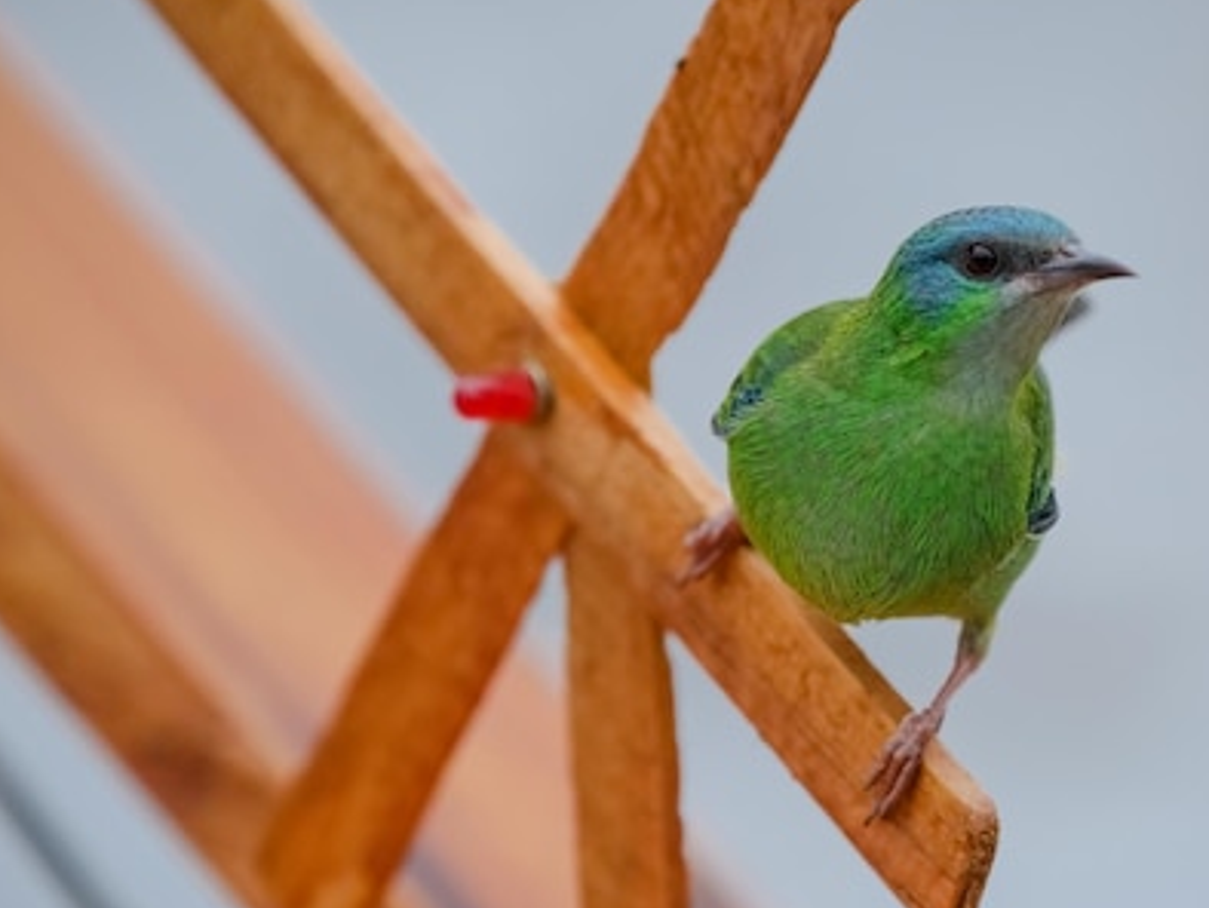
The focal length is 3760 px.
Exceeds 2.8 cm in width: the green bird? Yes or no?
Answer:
yes
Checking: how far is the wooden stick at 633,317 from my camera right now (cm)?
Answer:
approximately 50.8 cm
